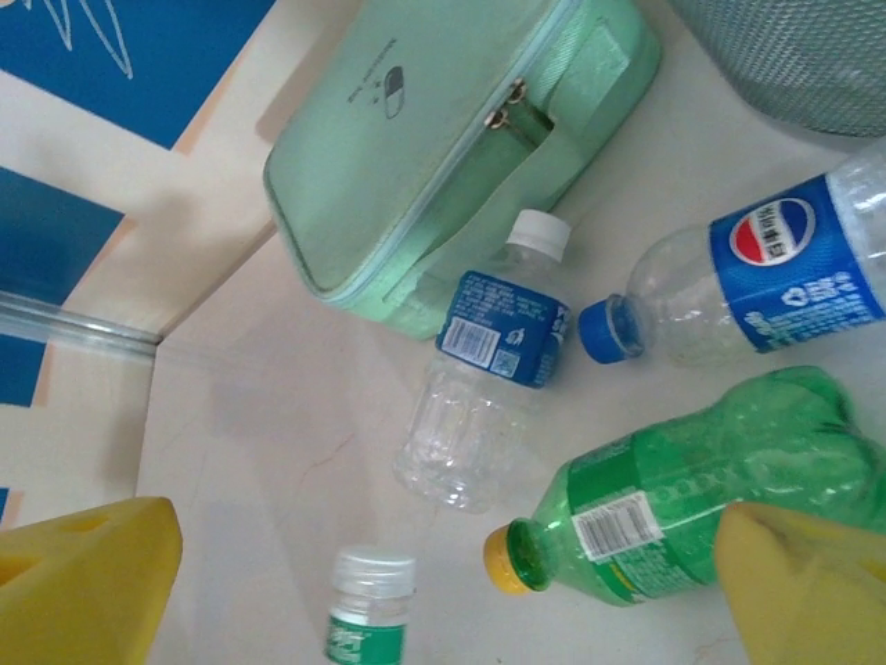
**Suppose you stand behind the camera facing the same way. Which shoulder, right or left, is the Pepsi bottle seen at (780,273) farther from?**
left

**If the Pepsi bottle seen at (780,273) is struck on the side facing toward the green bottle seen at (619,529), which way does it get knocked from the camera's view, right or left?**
right

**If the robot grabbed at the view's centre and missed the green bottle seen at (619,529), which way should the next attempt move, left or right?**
right

